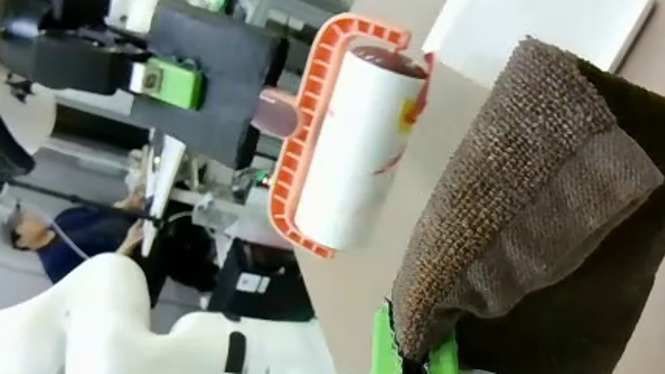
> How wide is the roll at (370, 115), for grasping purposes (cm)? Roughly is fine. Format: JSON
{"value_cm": 4}
